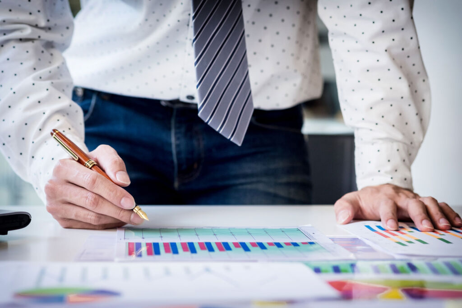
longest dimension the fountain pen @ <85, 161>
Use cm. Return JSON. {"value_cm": 15.4}
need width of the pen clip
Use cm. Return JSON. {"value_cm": 0.5}
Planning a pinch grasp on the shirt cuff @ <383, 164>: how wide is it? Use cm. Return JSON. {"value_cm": 7.7}
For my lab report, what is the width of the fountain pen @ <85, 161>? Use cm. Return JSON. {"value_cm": 1.1}
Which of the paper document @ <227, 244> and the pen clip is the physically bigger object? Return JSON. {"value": "paper document"}
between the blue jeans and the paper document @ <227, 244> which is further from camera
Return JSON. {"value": "blue jeans"}
